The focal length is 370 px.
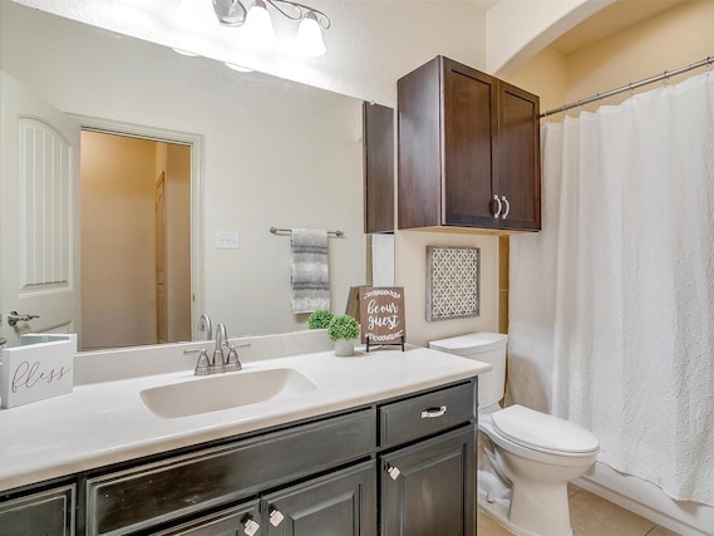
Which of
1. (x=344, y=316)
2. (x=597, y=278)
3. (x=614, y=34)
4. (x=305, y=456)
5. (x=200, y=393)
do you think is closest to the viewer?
(x=305, y=456)

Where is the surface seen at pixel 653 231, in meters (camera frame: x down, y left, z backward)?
(-0.17, -1.40, -1.68)

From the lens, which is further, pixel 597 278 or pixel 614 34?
pixel 614 34

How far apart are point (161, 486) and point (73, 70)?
4.12ft

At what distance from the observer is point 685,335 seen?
1.58m

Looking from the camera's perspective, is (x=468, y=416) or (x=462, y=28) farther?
(x=462, y=28)

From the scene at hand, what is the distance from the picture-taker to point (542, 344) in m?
2.12

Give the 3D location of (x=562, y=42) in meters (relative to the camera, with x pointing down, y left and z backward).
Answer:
(-1.56, -1.43, -2.50)

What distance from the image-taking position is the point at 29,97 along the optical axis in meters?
1.15

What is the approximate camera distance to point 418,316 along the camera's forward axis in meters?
1.89

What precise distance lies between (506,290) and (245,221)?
1679 mm

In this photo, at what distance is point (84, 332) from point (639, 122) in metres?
2.49

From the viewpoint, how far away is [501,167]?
1.76 meters

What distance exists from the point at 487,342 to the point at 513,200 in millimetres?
736

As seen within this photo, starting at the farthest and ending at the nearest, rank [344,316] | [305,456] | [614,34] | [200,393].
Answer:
[614,34]
[344,316]
[200,393]
[305,456]

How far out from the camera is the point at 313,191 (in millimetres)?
1642

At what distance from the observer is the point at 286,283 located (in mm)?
1577

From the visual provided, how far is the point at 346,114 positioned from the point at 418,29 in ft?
2.11

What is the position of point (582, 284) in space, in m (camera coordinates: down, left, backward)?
(0.09, -1.21, -1.93)

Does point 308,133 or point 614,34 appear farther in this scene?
point 614,34

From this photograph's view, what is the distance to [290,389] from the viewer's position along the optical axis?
1.32 m

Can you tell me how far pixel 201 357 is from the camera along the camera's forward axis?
1288 mm

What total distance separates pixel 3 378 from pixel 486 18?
2.61 meters
